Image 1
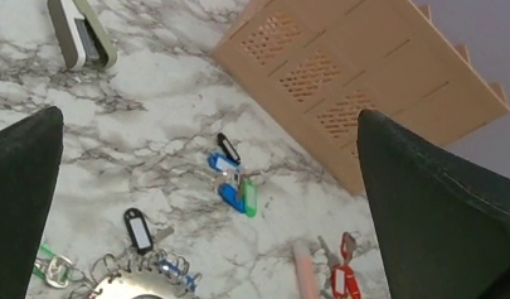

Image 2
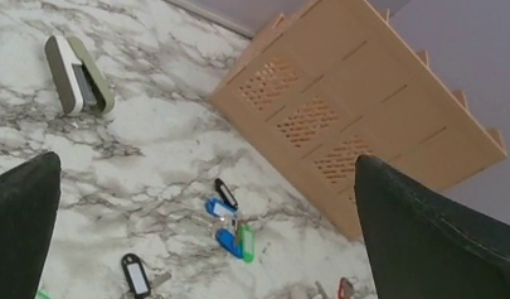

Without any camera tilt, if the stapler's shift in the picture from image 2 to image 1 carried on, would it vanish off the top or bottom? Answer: Top
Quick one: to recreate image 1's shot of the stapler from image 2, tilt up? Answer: No
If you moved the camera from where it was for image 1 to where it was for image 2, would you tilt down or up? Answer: Up
